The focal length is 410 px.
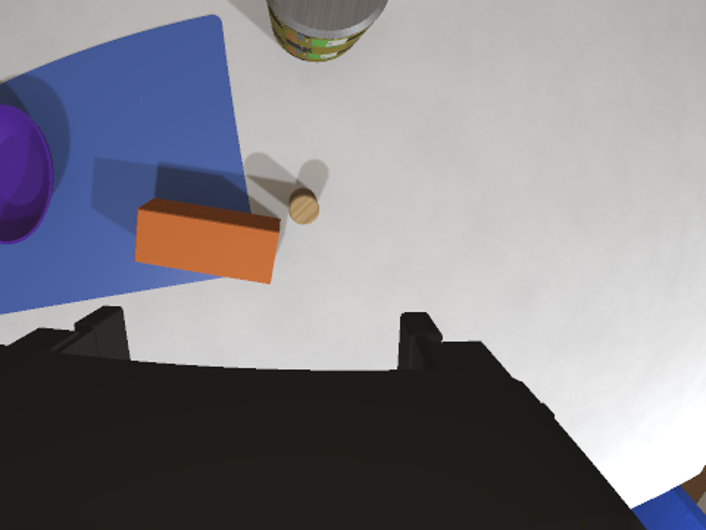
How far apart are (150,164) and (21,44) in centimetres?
18.6

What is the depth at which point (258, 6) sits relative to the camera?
11.27 inches

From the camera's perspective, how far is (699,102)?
37.0cm

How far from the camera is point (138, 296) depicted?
35.5cm

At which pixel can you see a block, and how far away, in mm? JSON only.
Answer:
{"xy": [206, 240], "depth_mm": 303}

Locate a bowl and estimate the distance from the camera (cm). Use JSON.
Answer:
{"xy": [3, 174], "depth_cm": 28.7}

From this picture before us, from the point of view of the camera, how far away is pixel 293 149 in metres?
0.333

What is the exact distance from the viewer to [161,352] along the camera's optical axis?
14.89 inches

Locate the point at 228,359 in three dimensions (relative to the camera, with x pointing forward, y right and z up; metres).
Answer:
(0.391, -0.124, -0.095)

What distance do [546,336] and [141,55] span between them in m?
0.504

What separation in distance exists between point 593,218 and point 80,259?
20.82 inches

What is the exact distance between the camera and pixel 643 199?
40.2 cm

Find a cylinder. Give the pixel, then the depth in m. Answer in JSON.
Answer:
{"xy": [303, 206], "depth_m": 0.316}

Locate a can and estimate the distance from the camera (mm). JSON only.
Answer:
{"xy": [321, 25], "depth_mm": 205}

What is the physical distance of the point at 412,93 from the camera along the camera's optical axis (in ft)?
1.084

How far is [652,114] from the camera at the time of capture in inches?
14.46

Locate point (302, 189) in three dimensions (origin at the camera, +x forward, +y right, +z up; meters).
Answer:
(0.338, -0.042, 0.063)

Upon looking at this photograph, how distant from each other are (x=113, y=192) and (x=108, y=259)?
6.5 cm
